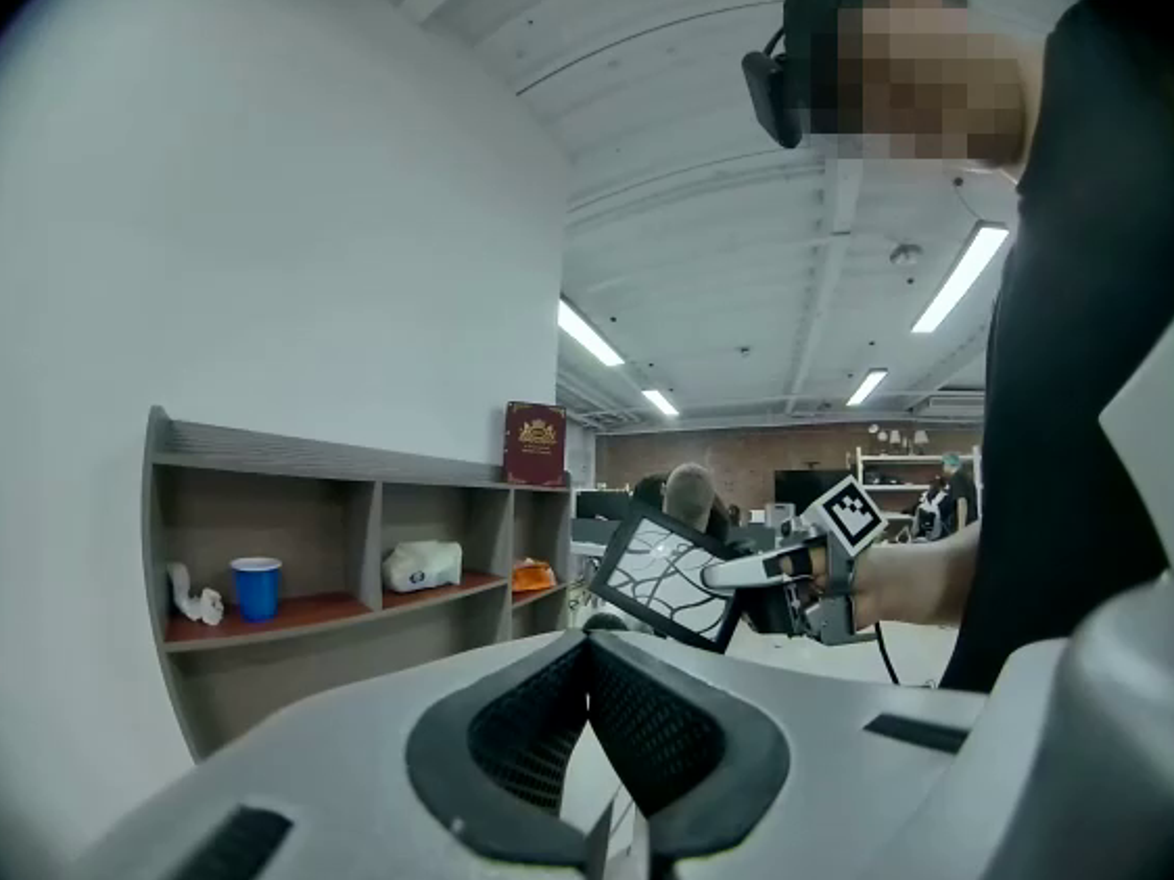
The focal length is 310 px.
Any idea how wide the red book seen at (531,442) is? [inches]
6 in

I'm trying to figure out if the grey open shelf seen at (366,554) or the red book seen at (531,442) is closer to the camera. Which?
The grey open shelf

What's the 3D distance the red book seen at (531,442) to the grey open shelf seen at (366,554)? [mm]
497 mm

